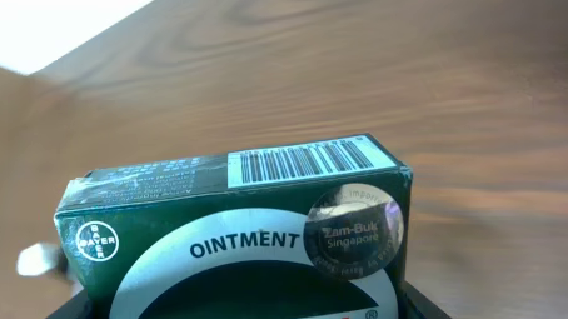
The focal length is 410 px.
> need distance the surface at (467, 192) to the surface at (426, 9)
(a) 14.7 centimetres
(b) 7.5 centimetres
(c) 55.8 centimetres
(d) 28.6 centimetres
a
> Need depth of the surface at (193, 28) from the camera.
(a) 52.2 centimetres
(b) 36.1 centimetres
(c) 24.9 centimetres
a
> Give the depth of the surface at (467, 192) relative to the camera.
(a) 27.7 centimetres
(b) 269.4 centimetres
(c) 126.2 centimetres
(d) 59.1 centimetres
a
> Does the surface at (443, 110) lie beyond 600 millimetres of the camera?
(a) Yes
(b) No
b
